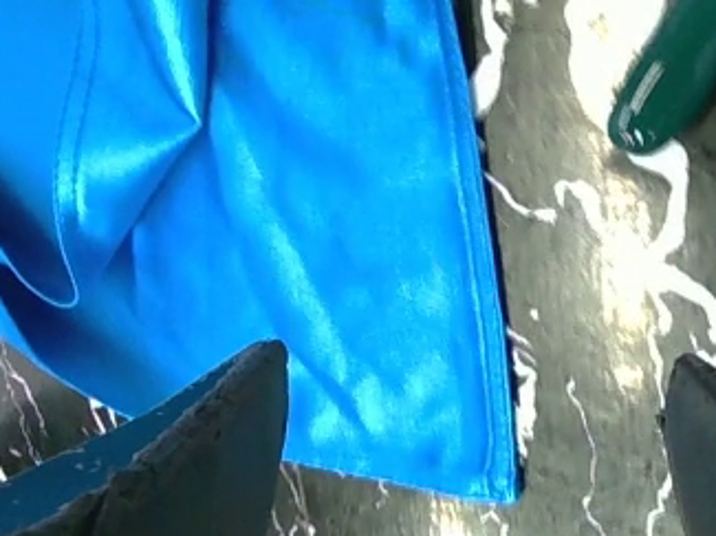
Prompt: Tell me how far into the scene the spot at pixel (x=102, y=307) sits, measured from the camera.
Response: Roughly 32.1 cm.

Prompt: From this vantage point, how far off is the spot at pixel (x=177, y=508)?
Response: Depth: 10.2 cm.

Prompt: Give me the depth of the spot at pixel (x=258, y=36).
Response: Looks like 23.4 cm.

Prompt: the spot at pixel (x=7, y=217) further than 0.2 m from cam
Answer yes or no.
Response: yes

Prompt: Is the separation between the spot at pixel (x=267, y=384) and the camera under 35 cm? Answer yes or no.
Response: yes

